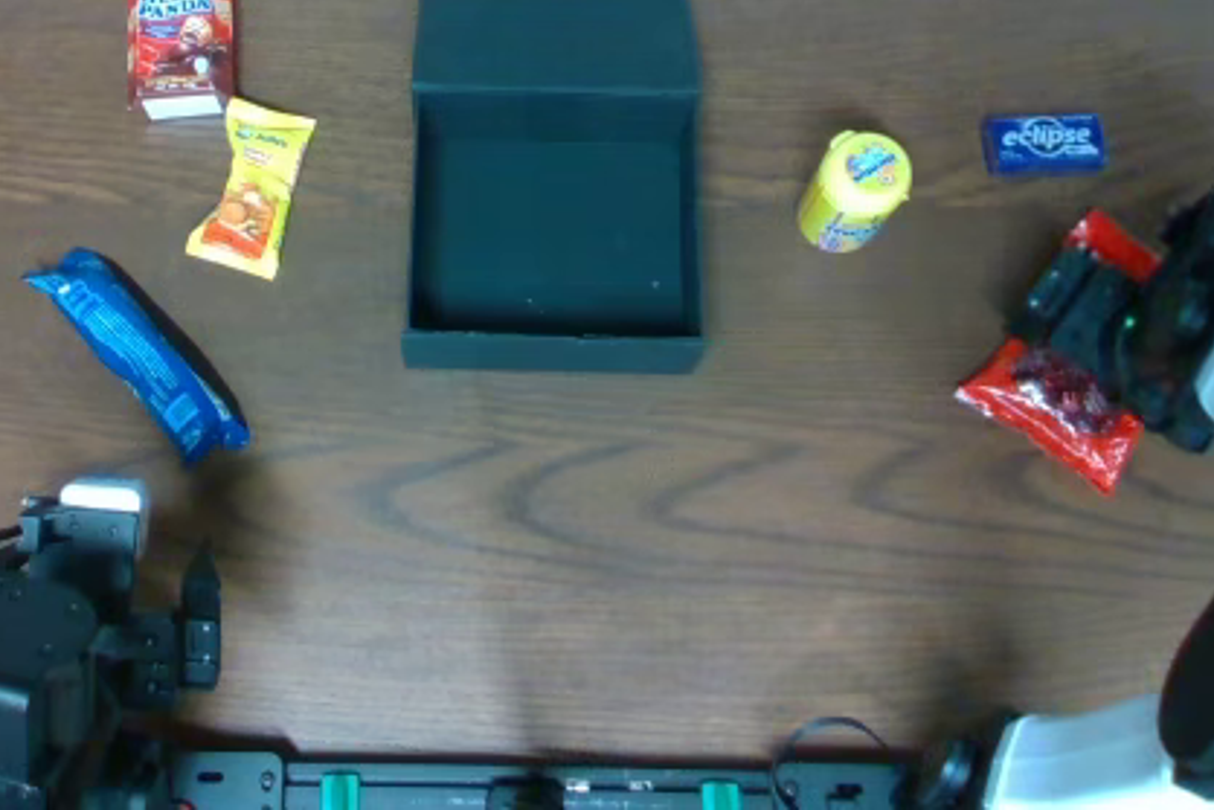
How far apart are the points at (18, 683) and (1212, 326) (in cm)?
57.4
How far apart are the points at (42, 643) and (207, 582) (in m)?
0.15
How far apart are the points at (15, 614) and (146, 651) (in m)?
0.12
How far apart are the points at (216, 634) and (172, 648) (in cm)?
2.8
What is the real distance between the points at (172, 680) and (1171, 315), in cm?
54.7
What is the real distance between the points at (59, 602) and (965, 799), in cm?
46.9
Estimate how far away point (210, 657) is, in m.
0.73
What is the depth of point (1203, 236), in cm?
72.4
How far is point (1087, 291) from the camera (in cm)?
81.5
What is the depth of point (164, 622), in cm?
69.0
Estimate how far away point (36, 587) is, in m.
0.61
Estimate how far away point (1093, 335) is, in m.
0.81
